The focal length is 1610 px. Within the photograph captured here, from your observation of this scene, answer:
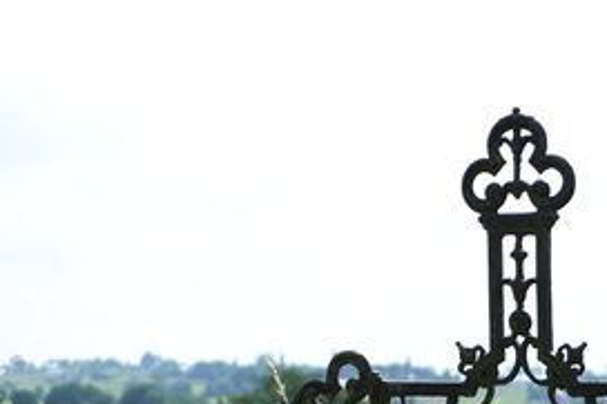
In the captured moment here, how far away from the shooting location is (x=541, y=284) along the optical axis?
15.1 feet

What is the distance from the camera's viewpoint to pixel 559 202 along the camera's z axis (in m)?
4.62

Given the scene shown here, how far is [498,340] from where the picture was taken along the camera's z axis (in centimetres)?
460

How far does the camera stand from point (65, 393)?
70.1 meters

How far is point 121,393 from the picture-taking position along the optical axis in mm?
75007

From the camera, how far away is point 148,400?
70.8 metres

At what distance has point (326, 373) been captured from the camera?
4.68 m

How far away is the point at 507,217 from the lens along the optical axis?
466cm
